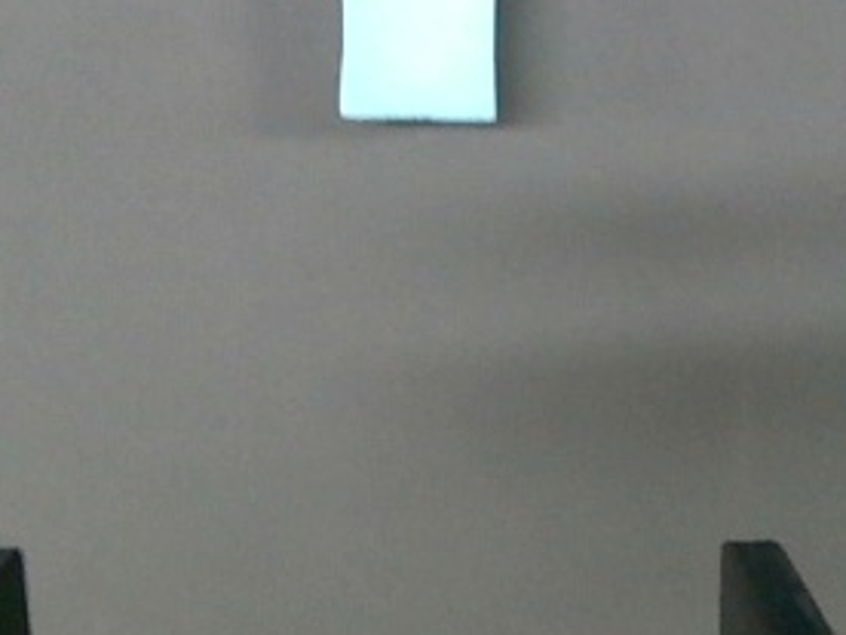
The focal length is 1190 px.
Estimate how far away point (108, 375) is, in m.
0.524
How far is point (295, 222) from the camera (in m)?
0.509
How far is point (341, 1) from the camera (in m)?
0.491
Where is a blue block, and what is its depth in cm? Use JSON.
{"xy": [418, 32], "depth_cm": 44.6}
